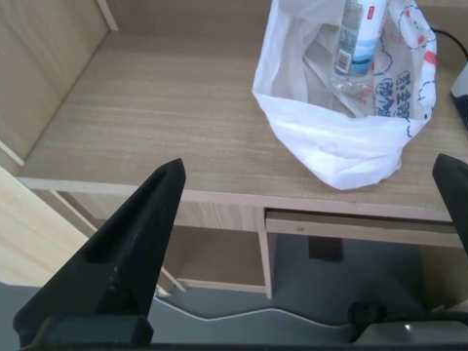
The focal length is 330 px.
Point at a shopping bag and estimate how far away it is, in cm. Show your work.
Location: (341, 146)
Edges: (253, 95), (436, 95)
Size in the image = 436 - 253 = 183 px
True size: about 22.2 cm
Depth = focal length * true size / size in the image = 330 * 22.2 / 183 = 40.0 cm
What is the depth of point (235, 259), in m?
0.943
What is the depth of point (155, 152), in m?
0.430
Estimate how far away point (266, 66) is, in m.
0.396
